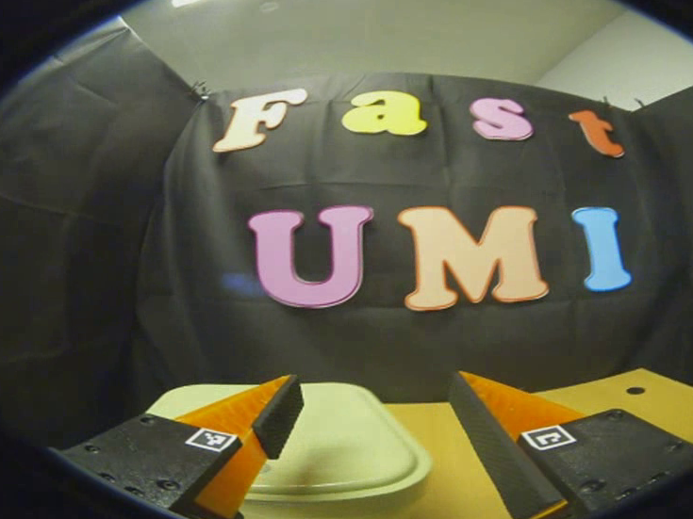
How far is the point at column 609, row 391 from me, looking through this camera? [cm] The point at column 609, row 391 sits about 49.9 cm away.
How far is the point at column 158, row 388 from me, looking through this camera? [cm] The point at column 158, row 388 sits about 71.2 cm away.
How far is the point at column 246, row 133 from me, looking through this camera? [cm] The point at column 246, row 133 sits about 79.5 cm away.
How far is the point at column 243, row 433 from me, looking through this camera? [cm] The point at column 243, row 433 sits about 8.4 cm away.
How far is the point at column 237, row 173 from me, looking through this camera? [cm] The point at column 237, row 173 sits about 77.1 cm away.
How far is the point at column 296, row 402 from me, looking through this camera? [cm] The point at column 296, row 402 sits about 13.6 cm away.
